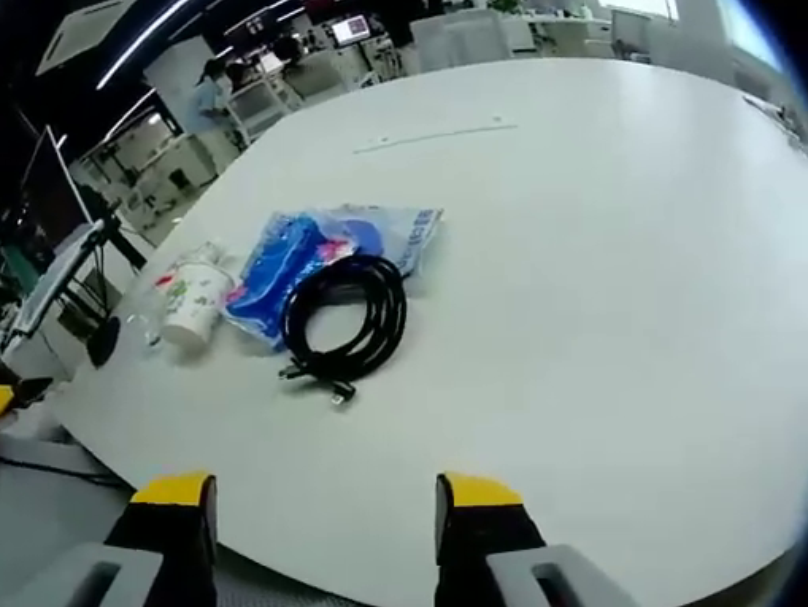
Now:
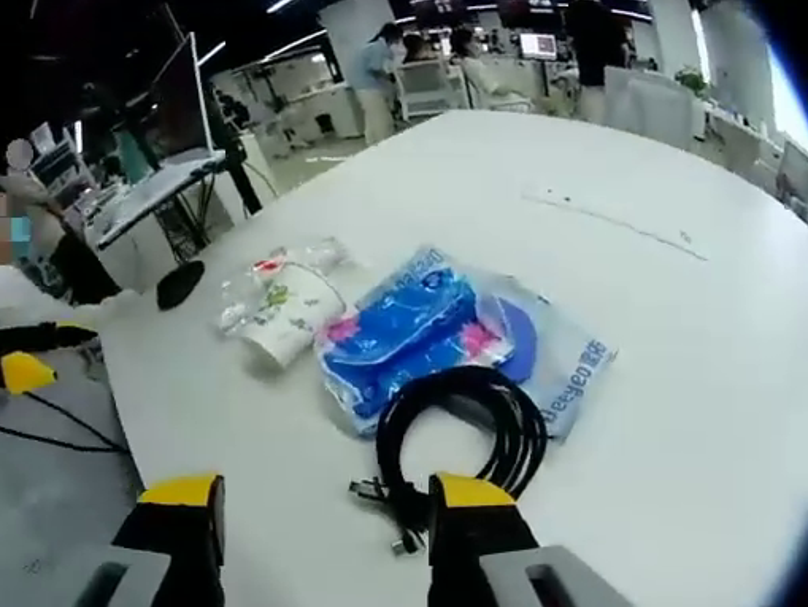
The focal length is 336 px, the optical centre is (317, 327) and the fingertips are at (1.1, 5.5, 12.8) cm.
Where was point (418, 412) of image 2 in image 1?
[310, 314]
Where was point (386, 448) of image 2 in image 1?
[293, 338]
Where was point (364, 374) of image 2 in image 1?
[261, 309]
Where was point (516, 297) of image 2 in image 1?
[354, 215]
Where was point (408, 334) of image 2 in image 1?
[279, 268]
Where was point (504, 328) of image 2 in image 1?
[348, 235]
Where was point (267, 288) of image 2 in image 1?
[170, 291]
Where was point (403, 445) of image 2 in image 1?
[306, 335]
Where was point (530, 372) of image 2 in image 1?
[382, 248]
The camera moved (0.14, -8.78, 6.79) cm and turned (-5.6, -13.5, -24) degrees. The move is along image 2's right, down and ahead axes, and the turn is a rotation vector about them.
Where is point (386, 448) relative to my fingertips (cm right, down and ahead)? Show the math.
Same point in image 1: (293, 338)
Lens distortion: small
Without the rotation = (293, 338) rotated by (5.6, 13.5, 24) degrees = (375, 312)
Shift in y = 312 − 448 = -136 px
Pixels from centre = 312 − 327 = -15 px
Depth = (focal length × move down − pixels from centre × move ahead) ÷ shift = (336 × (-8.78) − (-15) × 6.79) ÷ (-136) = (-2950.08 − (-101.85)) ÷ (-136) = -2848.23 ÷ (-136) = 20.9 cm
Right of the camera ≈ 4.6 cm
Down from the camera ≈ 8.1 cm
From the fingertips = (right, down, depth) − fingertips = (4.6, 8.1, 20.9) − (1.1, 5.5, 12.8) = (3.5, 2.6, 8.1) cm
Between the fingers? no
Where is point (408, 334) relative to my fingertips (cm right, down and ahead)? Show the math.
Same point in image 1: (279, 268)
Lens distortion: small
Without the rotation = (279, 268) rotated by (5.6, 13.5, 24) degrees = (392, 239)
Shift in y = 239 − 334 = -95 px
Pixels from centre = 239 − 327 = -88 px
Depth = (focal length × move down − pixels from centre × move ahead) ÷ shift = (336 × (-8.78) − (-88) × 6.79) ÷ (-95) = (-2950.08 − (-597.52)) ÷ (-95) = -2352.56 ÷ (-95) = 24.8 cm
Right of the camera ≈ 6.9 cm
Down from the camera ≈ 0.5 cm
From the fingertips = (right, down, depth) − fingertips = (6.9, 0.5, 24.8) − (1.1, 5.5, 12.8) = (5.8, -5.0, 12.0) cm
Between the fingers? no
